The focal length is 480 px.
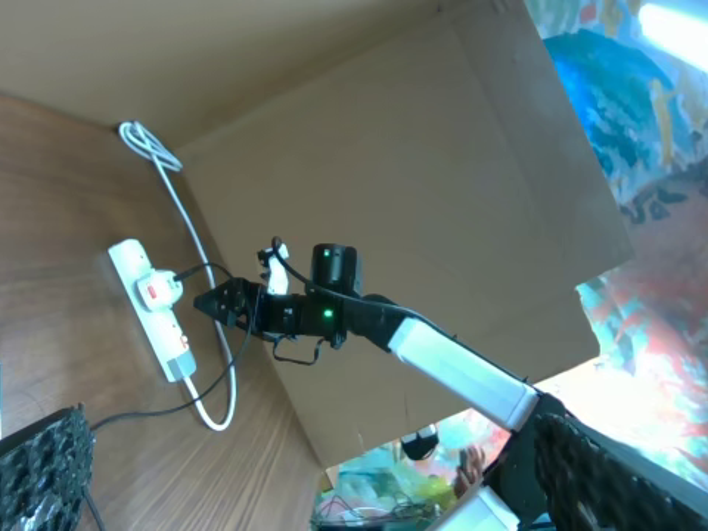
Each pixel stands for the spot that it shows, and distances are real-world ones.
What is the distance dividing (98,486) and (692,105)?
2998 mm

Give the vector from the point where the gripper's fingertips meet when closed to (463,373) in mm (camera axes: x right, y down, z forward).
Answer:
(136, 94, 479)

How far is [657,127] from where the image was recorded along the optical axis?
2507mm

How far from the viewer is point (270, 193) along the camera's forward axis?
1.019m

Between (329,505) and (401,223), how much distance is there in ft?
6.562

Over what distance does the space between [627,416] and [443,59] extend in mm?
2503

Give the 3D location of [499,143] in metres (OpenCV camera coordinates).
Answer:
(0.288, -0.243, 0.974)

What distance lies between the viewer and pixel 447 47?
95.0 cm

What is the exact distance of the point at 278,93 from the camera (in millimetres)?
974

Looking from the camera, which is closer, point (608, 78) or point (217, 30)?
point (217, 30)

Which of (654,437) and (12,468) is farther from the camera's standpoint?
(654,437)

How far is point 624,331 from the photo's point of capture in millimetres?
2631

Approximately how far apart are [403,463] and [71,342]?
2245mm

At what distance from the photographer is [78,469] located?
8.8 centimetres

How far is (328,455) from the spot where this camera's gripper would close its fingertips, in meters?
1.057

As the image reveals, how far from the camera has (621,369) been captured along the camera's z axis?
104.61 inches

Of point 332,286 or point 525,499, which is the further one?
point 332,286

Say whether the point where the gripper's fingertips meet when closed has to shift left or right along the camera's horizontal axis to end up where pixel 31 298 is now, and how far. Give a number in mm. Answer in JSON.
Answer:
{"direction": "left", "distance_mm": 316}

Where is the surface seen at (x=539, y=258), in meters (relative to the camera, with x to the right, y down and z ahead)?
(0.377, -0.014, 1.002)

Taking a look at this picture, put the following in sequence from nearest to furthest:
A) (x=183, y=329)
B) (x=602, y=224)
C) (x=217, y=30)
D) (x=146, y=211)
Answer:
(x=217, y=30), (x=183, y=329), (x=146, y=211), (x=602, y=224)

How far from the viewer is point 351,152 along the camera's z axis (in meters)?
0.992

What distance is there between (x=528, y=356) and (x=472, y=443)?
158.6cm

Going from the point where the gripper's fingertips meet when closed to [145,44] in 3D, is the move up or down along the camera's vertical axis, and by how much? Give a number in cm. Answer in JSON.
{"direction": "up", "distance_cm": 32.1}

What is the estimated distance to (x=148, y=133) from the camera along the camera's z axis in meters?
0.860

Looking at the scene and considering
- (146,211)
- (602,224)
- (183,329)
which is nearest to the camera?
(183,329)

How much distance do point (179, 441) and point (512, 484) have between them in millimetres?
397

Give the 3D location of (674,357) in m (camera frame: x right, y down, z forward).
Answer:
(1.697, 0.490, 2.628)
